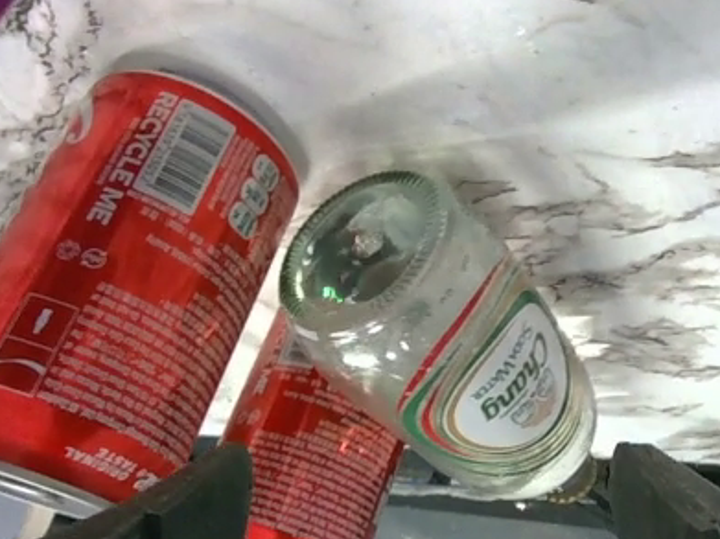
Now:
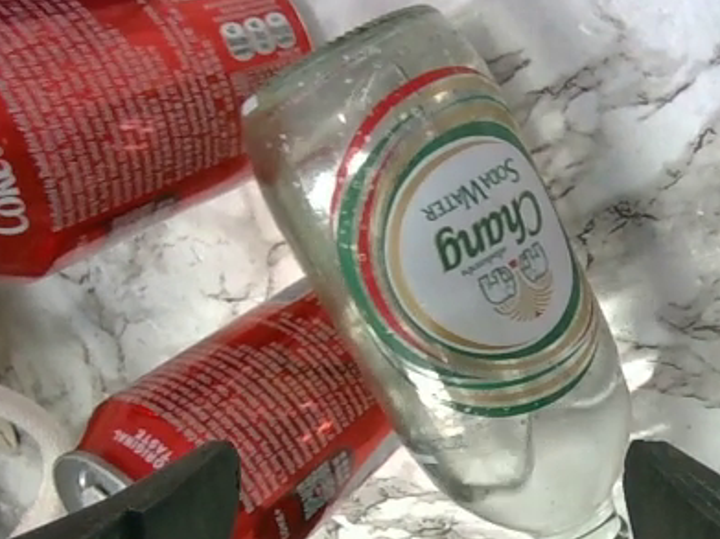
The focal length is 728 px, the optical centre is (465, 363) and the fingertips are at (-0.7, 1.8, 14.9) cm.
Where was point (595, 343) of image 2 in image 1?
[582, 407]
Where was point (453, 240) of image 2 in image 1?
[494, 402]
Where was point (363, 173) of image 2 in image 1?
[427, 388]
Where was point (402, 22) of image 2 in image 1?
[439, 260]
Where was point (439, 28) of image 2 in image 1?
[465, 246]
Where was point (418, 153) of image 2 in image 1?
[468, 366]
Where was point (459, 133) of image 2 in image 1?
[494, 335]
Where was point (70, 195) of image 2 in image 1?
[180, 447]
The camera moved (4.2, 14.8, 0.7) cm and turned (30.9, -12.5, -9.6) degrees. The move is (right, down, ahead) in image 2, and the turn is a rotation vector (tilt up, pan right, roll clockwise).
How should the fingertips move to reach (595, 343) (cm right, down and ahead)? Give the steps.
Match in image 1: (582, 407)
Lens distortion: small
With the camera's turn undone = (582, 407) rotated by (-30.9, 12.5, 9.6) degrees = (753, 925)
Parallax in y = 925 - 343 = 582 px
Pixels from centre = 925 - 363 = 562 px
Depth = (focal length * move down - pixels from centre * move ahead) / parallax = (728 * 14.8 - 562 * 0.7) / 582 = (10774.4 - 393.4) / 582 = 10381 / 582 = 17.8 cm
Right of the camera = (x - centre x) * depth / focal length = (595 - 465) * 17.8 / 728 = 3.2 cm
Down from the camera = (y - centre y) * depth / focal length = (343 - 363) * 17.8 / 728 = -0.5 cm
Offset = (right, down, depth) - fingertips = (3.2, -0.5, 17.8) - (-0.7, 1.8, 14.9) = (3.9, -2.3, 2.9) cm
Between the fingers? no
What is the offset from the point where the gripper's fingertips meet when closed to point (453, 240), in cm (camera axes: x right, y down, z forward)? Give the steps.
Match in image 1: (494, 402)
Lens distortion: small
With the camera's turn undone = (494, 402) rotated by (-30.9, 12.5, 9.6) degrees = (636, 885)
Parallax in y = 885 - 240 = 645 px
Pixels from centre = 885 - 363 = 522 px
Depth = (focal length * move down - pixels from centre * move ahead) / parallax = (728 * 14.8 - 522 * 0.7) / 645 = (10774.4 - 365.4) / 645 = 10409 / 645 = 16.1 cm
Right of the camera = (x - centre x) * depth / focal length = (453 - 465) * 16.1 / 728 = -0.3 cm
Down from the camera = (y - centre y) * depth / focal length = (240 - 363) * 16.1 / 728 = -2.7 cm
Offset = (right, down, depth) - fingertips = (-0.3, -2.7, 16.1) - (-0.7, 1.8, 14.9) = (0.4, -4.5, 1.2) cm
Between the fingers? no
